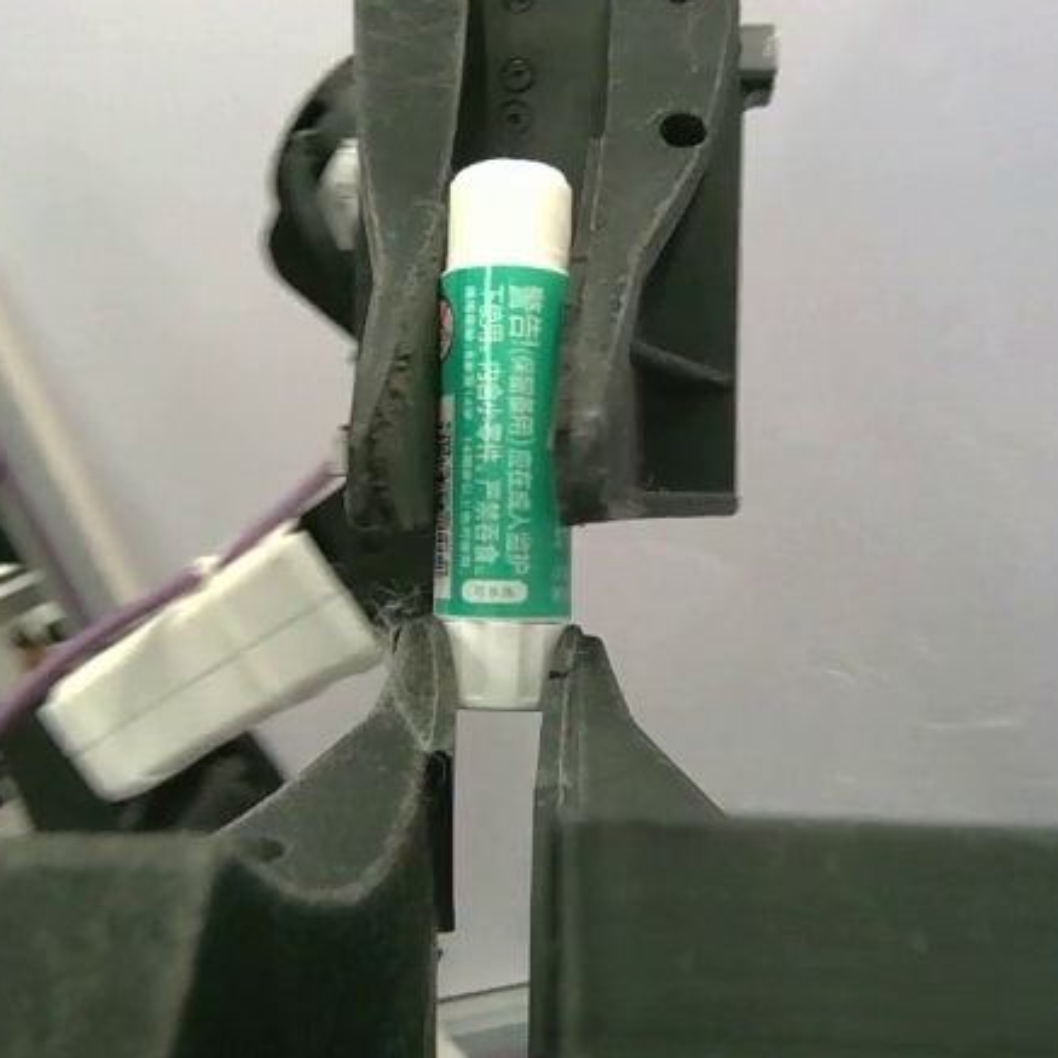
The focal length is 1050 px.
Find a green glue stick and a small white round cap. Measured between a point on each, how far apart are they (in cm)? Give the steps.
Green glue stick: pixel (502, 548), depth ≈ 13.5 cm
Small white round cap: pixel (507, 192), depth ≈ 14.2 cm
Difference in the image plane ≈ 4.8 cm
Depth difference = 14.2 − 13.5 = 0.7 cm
Distance = √(difference in the image plane² + depth difference²) = √(4.8² + 0.7²) = 4.9 cm
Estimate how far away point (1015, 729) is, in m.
0.721
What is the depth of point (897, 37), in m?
0.584
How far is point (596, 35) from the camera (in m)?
0.195
